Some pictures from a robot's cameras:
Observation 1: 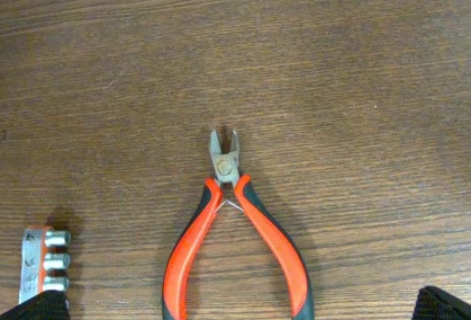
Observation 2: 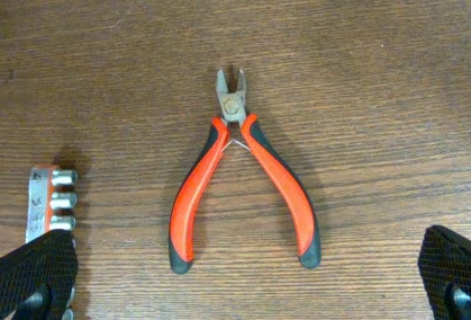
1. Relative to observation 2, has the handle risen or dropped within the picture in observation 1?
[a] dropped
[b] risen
a
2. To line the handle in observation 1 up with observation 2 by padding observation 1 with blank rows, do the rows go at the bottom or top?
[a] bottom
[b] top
a
